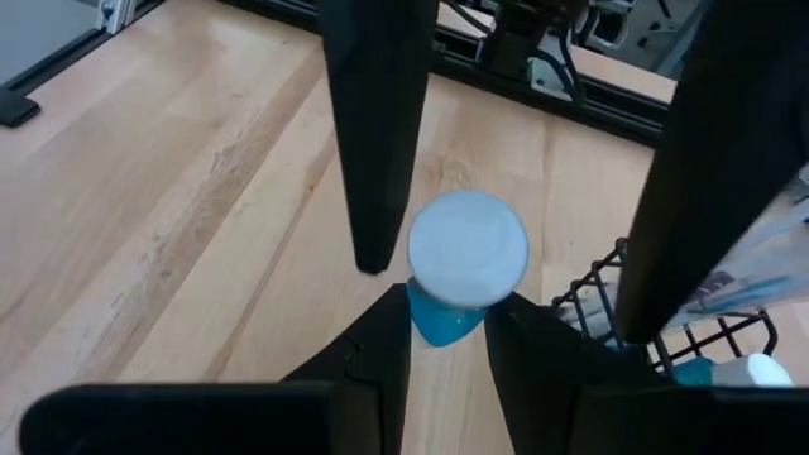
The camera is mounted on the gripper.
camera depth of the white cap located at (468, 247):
73 millimetres
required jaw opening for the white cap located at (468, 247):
21 millimetres
